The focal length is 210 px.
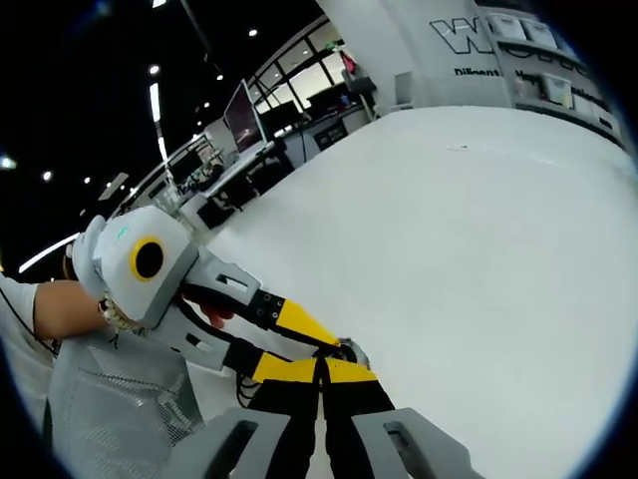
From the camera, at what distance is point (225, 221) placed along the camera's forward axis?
134.45 inches

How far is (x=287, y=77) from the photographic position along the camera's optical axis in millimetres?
2900

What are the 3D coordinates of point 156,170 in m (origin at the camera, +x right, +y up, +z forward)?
(-4.205, 2.131, 3.811)

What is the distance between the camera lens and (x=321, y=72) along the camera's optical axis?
2534 millimetres

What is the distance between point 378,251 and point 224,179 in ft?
1.710

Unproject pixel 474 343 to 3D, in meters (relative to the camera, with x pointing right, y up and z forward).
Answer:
(0.107, -0.063, 0.110)

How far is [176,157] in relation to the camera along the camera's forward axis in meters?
4.038

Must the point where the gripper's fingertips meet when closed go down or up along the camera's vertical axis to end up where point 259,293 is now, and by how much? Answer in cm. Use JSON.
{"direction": "up", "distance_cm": 3.3}

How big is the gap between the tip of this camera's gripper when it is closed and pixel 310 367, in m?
0.039

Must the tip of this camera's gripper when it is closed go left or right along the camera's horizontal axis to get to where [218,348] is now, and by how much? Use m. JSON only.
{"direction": "left", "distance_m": 0.073}

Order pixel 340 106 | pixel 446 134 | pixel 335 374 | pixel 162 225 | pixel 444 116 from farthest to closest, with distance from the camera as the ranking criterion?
pixel 340 106 → pixel 444 116 → pixel 446 134 → pixel 162 225 → pixel 335 374

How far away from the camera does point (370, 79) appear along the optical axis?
169.9 cm

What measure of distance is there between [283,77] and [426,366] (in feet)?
14.778

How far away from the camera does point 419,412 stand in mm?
97

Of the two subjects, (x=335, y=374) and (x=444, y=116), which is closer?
(x=335, y=374)

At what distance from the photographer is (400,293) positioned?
6.78 inches

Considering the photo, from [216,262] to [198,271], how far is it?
0.65 inches

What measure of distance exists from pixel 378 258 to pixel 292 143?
2059mm

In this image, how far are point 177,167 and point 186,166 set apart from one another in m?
0.163

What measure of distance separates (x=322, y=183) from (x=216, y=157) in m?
4.256

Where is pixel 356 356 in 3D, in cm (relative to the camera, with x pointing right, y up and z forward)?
(2.4, -7.0, 13.2)

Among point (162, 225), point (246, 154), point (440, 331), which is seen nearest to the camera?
point (162, 225)

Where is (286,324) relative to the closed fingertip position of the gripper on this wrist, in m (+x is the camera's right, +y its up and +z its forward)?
(-0.028, 0.014, 0.012)

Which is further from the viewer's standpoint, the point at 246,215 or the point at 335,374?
the point at 246,215

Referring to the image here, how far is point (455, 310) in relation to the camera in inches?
5.36

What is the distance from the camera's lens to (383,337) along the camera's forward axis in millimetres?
151

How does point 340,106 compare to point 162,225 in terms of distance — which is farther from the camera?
point 340,106
